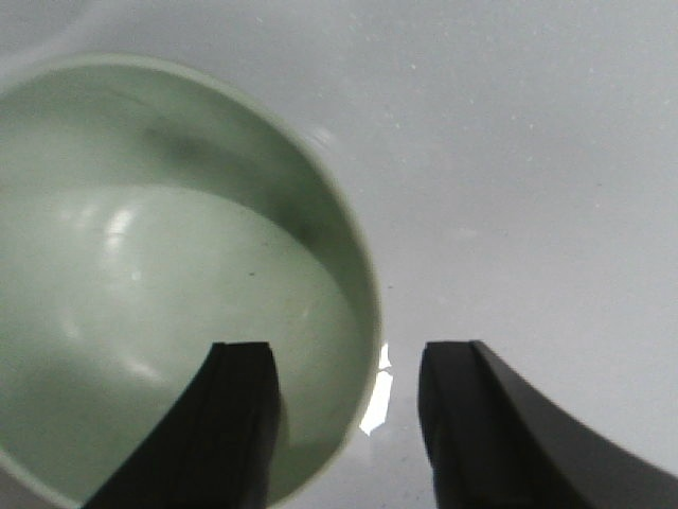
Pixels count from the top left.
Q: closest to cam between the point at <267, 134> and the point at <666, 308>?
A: The point at <267, 134> sits closer.
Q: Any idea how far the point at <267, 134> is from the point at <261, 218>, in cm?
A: Roughly 3.6 cm.
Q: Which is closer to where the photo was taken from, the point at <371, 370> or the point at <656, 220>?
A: The point at <371, 370>, it seems.
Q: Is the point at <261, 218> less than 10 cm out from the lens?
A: no
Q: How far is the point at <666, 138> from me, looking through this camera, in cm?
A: Maybe 17.2 cm.
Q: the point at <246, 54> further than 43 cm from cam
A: no
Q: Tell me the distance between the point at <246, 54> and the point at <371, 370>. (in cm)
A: Roughly 11.4 cm.
